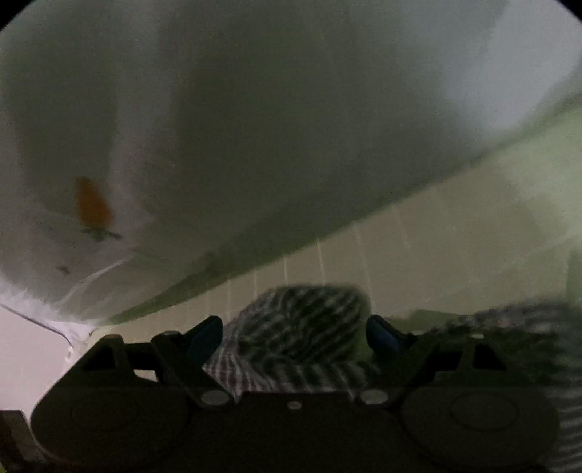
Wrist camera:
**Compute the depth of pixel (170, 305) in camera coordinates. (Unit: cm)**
Approx. 28.3 cm.

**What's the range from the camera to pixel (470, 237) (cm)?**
Approx. 14.5 cm.

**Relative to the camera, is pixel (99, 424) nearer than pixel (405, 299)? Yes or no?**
Yes.

